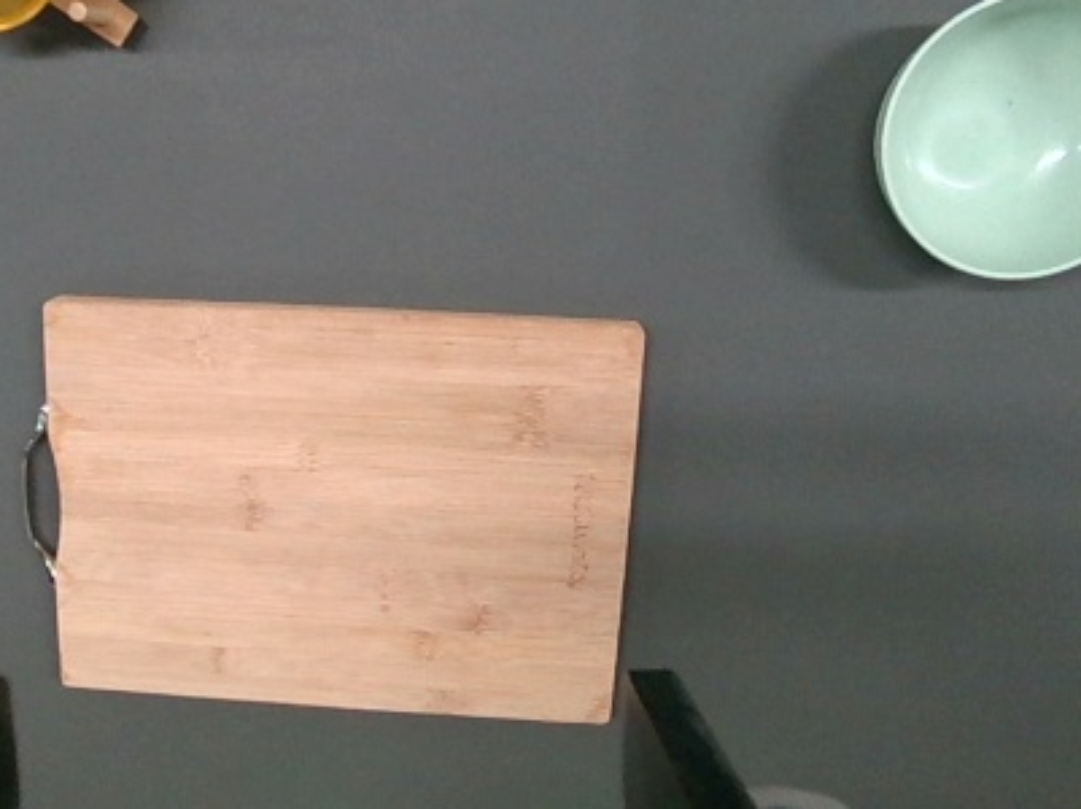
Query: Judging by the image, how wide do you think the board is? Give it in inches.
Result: 12.8 inches
